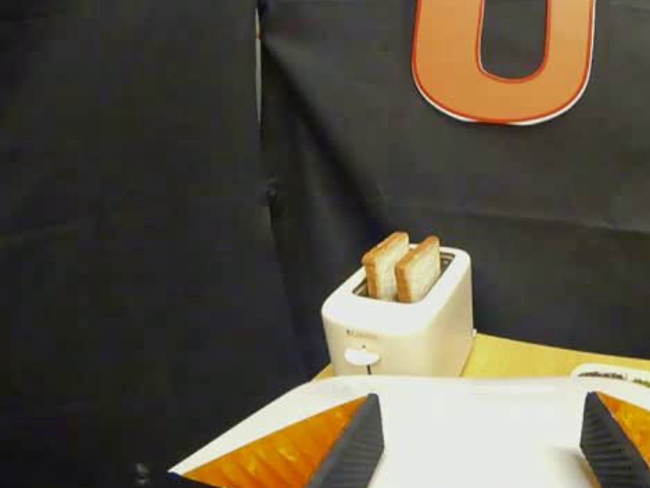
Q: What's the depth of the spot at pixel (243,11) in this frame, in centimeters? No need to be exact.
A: Depth: 63 cm.
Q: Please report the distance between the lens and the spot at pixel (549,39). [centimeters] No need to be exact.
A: I'd say 48 cm.
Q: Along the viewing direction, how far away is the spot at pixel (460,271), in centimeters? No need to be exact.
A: The camera is 48 cm from the spot at pixel (460,271).
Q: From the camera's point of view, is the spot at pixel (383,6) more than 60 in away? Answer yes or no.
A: no
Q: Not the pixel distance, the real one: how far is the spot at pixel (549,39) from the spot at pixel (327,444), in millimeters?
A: It's about 592 mm.
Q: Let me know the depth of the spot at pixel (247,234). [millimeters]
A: Around 751 mm.
